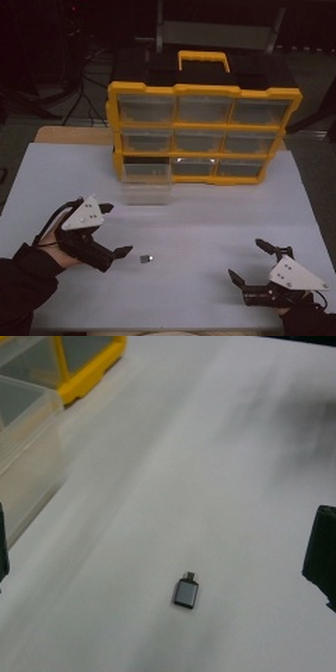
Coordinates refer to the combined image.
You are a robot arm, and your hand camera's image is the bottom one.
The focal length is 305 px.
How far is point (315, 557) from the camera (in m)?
0.082
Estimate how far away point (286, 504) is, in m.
0.272
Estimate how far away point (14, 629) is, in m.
0.216
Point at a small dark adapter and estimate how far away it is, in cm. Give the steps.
Location: (185, 592)
Endpoints: (175, 586), (197, 592)
Apparent size = sqrt((197 - 175)**2 + (592 - 586)**2) = 23 px
Physical size ~ 1.6 cm
Distance from the camera = focal length * physical size / apparent size = 305 * 1.6 / 23 = 21.2 cm
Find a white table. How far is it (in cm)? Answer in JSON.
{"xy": [263, 462], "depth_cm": 30.6}
